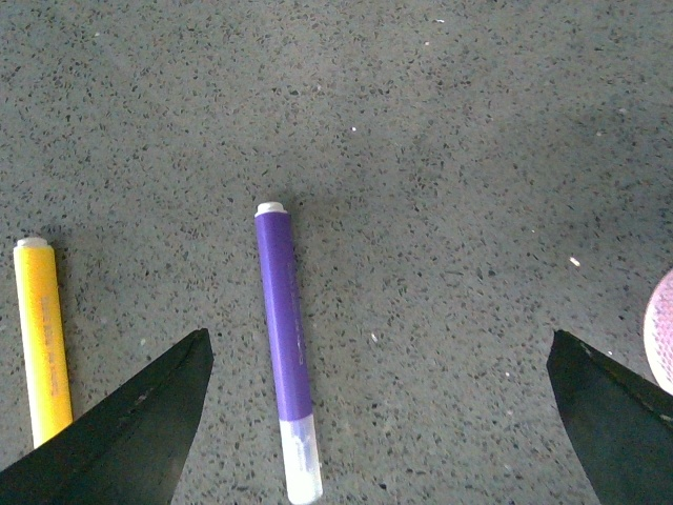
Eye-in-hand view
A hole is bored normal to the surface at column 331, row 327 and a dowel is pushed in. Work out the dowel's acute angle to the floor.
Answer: ~90°
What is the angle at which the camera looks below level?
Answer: ~82°
